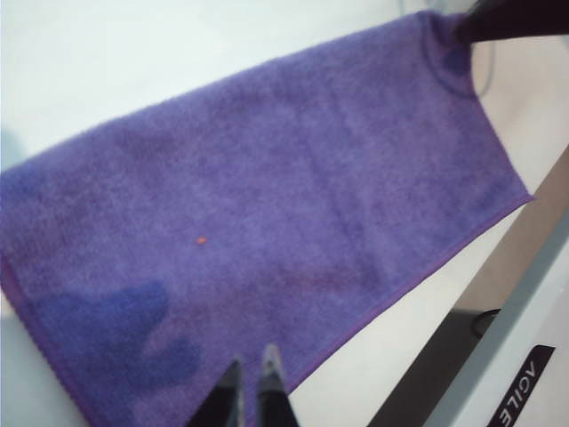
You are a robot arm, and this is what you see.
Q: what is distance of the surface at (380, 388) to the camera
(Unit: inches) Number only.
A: 9.9
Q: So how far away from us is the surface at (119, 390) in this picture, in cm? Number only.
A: 16.6
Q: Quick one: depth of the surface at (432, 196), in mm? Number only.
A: 277
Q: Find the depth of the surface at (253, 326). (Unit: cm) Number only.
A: 19.8
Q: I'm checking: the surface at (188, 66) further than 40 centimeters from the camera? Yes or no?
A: No
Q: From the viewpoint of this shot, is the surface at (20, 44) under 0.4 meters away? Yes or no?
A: Yes
